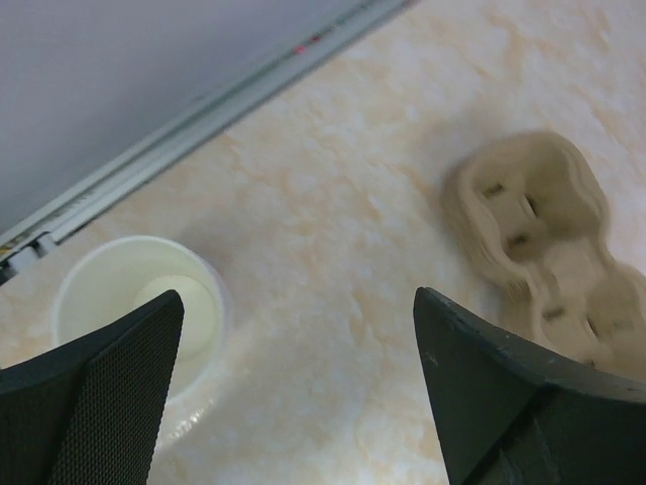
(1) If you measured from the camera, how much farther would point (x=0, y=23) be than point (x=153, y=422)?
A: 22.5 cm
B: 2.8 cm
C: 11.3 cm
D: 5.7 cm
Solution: C
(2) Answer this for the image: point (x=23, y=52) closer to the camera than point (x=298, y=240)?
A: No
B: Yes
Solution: B
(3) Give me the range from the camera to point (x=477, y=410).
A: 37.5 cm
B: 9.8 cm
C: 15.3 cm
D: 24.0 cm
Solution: B
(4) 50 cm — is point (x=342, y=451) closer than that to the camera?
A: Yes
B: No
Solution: A
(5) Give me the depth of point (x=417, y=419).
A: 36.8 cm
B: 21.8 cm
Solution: A
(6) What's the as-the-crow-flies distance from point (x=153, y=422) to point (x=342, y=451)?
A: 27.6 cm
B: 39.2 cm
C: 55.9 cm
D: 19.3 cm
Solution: A
